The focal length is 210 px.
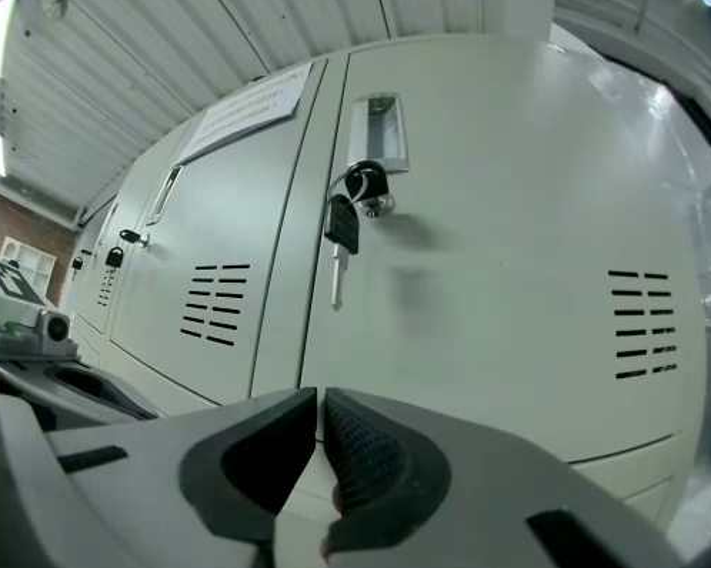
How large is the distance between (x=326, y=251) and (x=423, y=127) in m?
0.122

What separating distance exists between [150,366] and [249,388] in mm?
127

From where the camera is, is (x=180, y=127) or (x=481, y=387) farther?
(x=180, y=127)

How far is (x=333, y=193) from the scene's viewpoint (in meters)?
0.142

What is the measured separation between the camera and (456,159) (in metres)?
0.129

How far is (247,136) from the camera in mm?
199

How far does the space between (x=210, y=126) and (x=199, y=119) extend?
102 millimetres

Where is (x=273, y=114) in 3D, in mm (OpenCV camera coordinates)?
(-86, -192, 195)

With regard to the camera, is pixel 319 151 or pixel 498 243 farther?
pixel 319 151

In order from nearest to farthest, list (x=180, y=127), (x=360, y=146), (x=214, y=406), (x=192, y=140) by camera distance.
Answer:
(x=214, y=406)
(x=360, y=146)
(x=192, y=140)
(x=180, y=127)

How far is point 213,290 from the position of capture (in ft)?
0.473

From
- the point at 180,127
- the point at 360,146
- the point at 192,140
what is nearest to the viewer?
the point at 360,146

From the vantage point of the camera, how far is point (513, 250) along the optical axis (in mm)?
105

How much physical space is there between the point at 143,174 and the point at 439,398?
58.3 centimetres

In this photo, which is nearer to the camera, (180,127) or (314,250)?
(314,250)

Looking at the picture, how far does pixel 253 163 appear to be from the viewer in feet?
0.584

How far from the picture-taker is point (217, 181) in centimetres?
18.6

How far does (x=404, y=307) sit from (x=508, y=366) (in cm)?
5.9

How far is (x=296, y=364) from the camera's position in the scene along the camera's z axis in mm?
114

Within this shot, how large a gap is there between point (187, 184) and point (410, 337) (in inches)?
11.57

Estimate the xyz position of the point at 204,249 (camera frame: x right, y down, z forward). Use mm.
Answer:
(-131, -31, 161)

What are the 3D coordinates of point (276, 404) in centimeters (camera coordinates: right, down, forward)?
(-3.4, 5.4, 8.5)

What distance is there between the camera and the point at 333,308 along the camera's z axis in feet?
0.388
